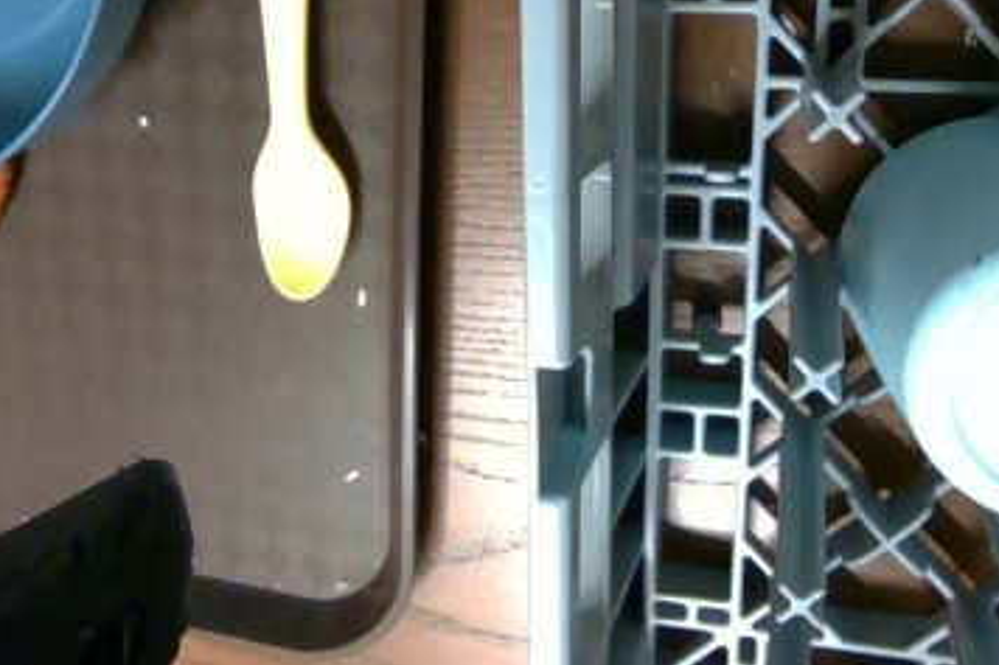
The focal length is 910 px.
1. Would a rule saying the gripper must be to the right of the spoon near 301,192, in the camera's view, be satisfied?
yes
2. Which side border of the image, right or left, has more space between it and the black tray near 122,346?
right
